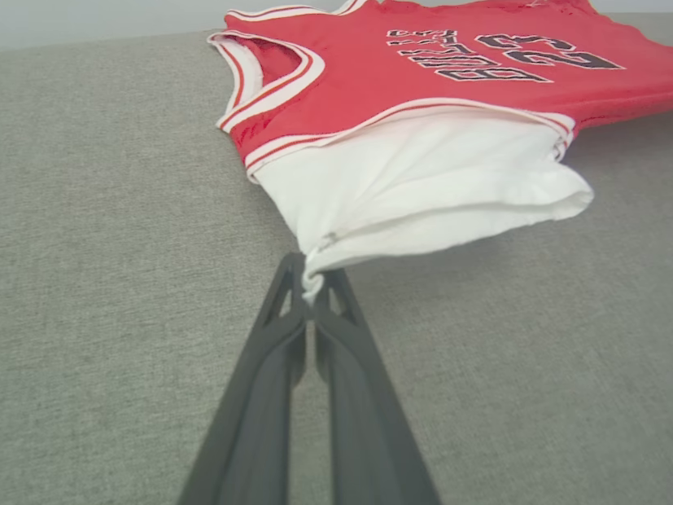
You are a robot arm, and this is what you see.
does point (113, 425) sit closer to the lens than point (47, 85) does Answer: yes
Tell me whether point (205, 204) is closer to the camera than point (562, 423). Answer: no
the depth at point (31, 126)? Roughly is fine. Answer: around 26 centimetres
